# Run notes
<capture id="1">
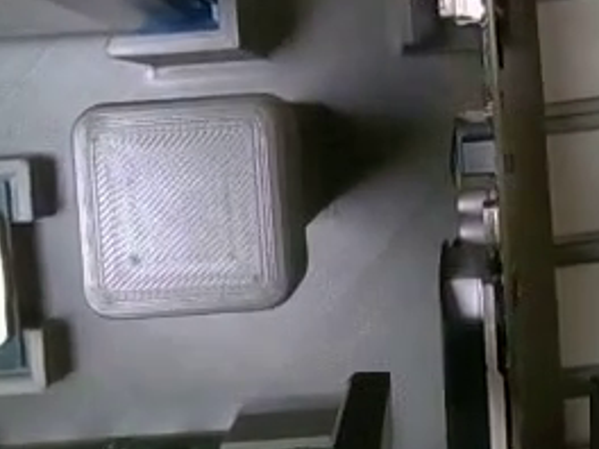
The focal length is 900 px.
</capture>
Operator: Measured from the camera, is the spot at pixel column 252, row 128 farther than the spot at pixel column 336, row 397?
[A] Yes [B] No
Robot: [B] No
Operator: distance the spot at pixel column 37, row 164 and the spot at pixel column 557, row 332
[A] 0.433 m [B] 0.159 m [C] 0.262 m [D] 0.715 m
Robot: [B] 0.159 m
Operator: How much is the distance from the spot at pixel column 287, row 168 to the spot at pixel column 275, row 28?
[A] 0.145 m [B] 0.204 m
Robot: [A] 0.145 m
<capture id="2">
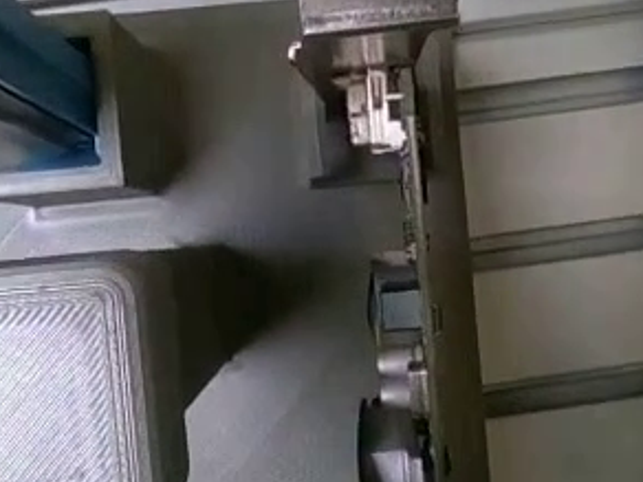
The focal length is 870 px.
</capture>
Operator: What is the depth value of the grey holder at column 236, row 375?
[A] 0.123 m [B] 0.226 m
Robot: [B] 0.226 m
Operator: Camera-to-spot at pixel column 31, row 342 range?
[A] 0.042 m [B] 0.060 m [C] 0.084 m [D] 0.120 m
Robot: [C] 0.084 m
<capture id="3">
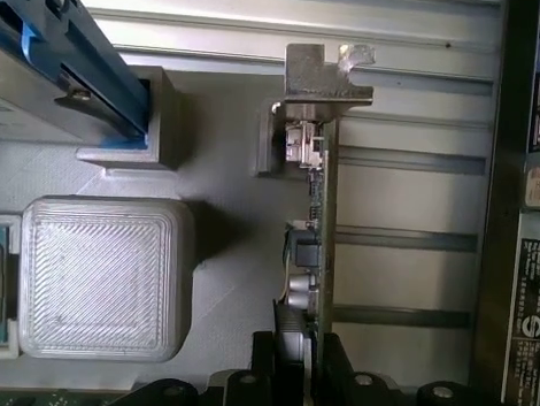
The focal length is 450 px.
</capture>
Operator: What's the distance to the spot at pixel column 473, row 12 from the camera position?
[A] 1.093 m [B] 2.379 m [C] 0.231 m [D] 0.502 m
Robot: [C] 0.231 m
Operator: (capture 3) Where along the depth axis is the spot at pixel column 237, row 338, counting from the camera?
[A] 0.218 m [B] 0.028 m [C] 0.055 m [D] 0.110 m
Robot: [A] 0.218 m
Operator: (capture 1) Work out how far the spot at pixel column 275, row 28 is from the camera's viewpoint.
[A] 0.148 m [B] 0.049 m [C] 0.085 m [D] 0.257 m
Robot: [D] 0.257 m
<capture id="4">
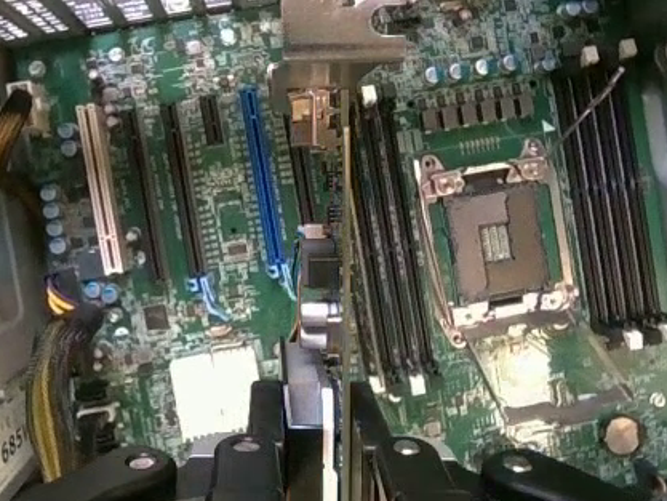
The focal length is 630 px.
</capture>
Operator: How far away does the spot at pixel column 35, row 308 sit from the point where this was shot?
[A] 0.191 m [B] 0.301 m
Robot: [B] 0.301 m
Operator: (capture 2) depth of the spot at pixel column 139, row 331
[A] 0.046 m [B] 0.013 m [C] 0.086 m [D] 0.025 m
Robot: [C] 0.086 m
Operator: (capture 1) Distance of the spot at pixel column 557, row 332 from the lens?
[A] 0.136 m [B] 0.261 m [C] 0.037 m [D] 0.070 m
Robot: [B] 0.261 m
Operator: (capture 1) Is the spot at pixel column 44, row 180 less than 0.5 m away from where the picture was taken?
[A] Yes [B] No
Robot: [A] Yes
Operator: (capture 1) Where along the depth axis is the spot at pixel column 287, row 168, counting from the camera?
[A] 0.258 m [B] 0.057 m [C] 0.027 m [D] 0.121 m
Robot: [D] 0.121 m
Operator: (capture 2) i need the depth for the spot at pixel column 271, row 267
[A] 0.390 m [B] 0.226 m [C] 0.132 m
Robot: [B] 0.226 m
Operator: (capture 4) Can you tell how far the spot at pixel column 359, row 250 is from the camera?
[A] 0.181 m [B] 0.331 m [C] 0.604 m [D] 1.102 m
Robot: [B] 0.331 m
